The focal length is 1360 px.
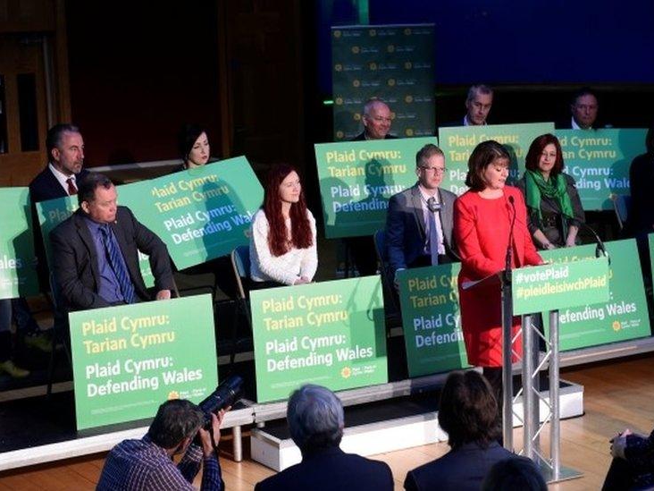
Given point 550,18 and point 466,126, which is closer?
point 466,126

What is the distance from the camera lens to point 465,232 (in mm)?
6922

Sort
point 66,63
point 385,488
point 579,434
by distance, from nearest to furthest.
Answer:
point 385,488
point 579,434
point 66,63

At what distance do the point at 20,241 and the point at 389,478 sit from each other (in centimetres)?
370

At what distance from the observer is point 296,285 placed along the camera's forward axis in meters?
7.26

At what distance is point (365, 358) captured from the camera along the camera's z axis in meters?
7.59

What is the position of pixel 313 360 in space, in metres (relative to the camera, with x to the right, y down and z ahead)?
(-0.08, 0.63, 7.40)

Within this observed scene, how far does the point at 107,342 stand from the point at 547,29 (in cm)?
723

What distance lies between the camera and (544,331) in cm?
796

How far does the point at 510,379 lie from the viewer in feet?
21.8

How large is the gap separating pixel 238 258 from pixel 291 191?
543 millimetres

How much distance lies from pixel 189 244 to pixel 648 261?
318 centimetres

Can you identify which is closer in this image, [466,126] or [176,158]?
[466,126]

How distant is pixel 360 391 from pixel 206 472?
239cm

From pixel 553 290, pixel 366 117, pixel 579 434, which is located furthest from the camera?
pixel 366 117

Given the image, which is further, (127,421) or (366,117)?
(366,117)

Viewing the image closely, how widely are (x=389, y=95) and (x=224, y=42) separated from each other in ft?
8.50

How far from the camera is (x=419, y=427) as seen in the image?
24.6ft

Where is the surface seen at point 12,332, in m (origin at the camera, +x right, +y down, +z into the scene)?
(-2.03, 0.56, 8.80)

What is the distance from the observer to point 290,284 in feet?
25.3

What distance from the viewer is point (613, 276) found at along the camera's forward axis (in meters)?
8.36

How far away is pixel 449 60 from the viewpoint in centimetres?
1361

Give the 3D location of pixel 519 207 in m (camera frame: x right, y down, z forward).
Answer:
(1.01, -0.20, 7.12)
